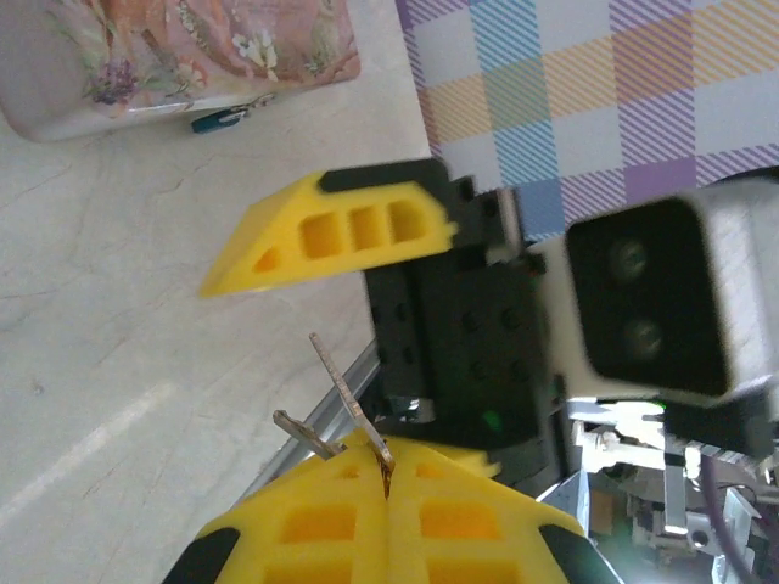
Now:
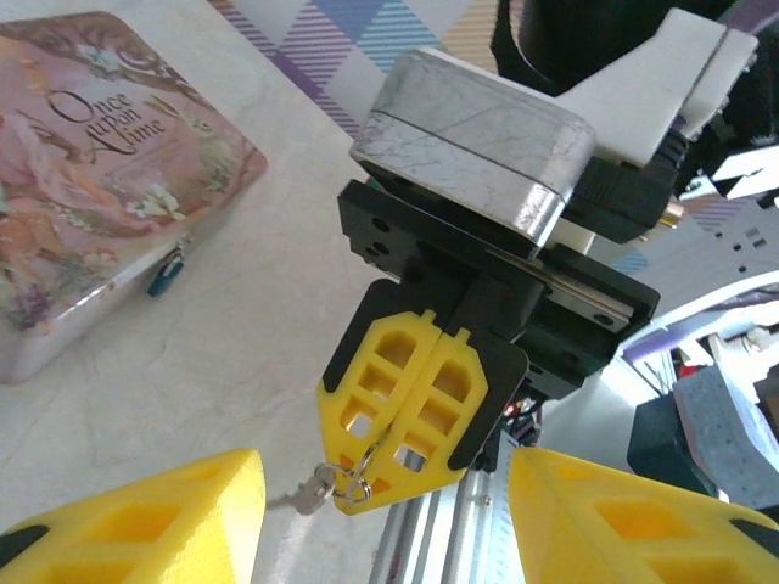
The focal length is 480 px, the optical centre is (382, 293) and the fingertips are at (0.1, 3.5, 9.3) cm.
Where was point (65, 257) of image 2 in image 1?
[164, 52]
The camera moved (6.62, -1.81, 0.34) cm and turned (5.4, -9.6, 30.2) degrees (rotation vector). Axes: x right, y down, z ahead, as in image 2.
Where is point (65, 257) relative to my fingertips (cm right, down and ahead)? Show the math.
Same point in image 1: (164, 52)
Lens distortion: small
Corrected for the turn = (164, 52) rotated by (-5.4, 9.6, -30.2) degrees = (187, 226)
Shift in x = 187 - 65 = 122 px
Pixels from centre = 187 - 382 = -195 px
Depth = (focal length × move right - pixels from centre × move ahead) / shift = (480 × 6.62 - (-195) × 0.34) / 122 = (3177.6 - (-66.3)) / 122 = 3243.9 / 122 = 26.6 cm
Right of the camera ≈ -17.8 cm
Down from the camera ≈ -2.0 cm
Offset = (right, down, depth) - fingertips = (-17.8, -2.0, 26.6) - (0.1, 3.5, 9.3) = (-17.9, -5.5, 17.3) cm
Between the fingers? no
